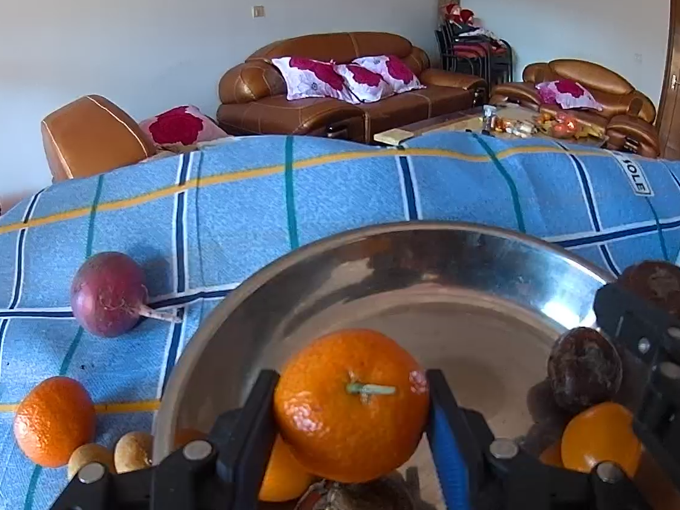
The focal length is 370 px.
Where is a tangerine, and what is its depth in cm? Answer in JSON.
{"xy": [349, 397], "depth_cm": 9.1}
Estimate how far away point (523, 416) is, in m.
0.155
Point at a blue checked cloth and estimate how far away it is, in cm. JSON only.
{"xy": [204, 218], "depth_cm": 23.3}
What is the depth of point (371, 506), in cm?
10.5
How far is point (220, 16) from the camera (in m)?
1.899
